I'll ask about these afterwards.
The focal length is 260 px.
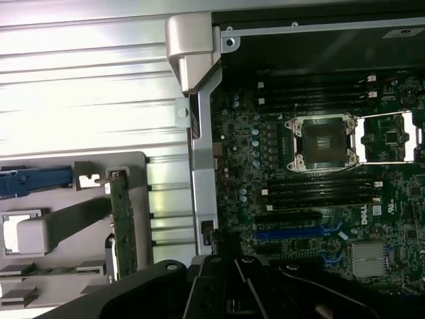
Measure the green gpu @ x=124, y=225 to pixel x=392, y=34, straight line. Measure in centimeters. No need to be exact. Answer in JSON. {"result_cm": 35}
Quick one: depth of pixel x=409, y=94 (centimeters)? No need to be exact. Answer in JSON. {"result_cm": 34}
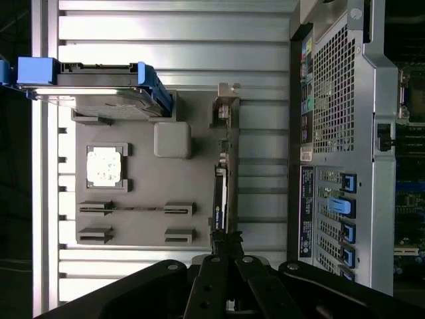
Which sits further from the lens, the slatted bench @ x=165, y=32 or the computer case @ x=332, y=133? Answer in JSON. {"result": "slatted bench"}
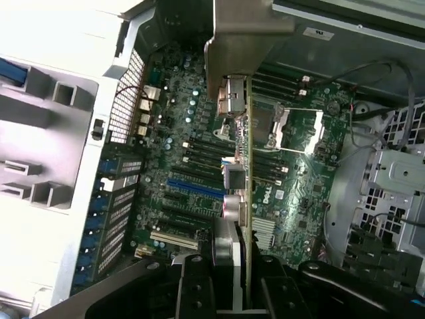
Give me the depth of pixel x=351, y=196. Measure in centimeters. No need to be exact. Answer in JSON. {"result_cm": 41}
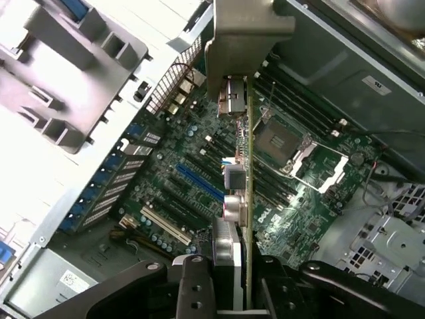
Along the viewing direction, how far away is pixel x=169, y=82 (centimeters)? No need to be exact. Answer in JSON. {"result_cm": 33}
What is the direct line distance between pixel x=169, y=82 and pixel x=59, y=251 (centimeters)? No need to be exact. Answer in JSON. {"result_cm": 22}
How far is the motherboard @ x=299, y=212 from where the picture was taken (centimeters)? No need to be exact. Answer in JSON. {"result_cm": 40}
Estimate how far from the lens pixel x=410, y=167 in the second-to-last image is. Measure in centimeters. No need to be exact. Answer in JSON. {"result_cm": 32}
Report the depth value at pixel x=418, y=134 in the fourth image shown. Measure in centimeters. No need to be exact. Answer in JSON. {"result_cm": 30}
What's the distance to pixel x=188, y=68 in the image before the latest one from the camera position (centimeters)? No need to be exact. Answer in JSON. {"result_cm": 39}
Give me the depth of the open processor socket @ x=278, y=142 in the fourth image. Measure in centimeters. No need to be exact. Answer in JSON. {"result_cm": 40}
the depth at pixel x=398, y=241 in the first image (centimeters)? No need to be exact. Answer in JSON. {"result_cm": 35}
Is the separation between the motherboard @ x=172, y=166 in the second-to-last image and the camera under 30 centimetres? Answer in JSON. {"result": false}
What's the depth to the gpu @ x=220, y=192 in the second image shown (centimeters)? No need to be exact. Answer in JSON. {"result_cm": 28}
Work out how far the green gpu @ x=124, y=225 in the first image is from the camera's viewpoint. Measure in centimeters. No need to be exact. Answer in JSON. {"result_cm": 32}
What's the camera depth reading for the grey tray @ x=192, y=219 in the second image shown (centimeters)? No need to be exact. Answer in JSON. {"result_cm": 35}
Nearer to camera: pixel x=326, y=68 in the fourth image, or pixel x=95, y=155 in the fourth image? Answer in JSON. {"result": "pixel x=95, y=155 in the fourth image"}
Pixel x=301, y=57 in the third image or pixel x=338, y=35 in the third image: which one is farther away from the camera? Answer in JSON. {"result": "pixel x=301, y=57 in the third image"}
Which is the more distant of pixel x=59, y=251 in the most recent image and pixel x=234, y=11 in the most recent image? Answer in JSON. {"result": "pixel x=59, y=251 in the most recent image"}
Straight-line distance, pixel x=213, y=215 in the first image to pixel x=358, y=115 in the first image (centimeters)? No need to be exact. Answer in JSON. {"result_cm": 26}
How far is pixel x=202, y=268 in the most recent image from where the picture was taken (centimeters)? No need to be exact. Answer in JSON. {"result_cm": 10}
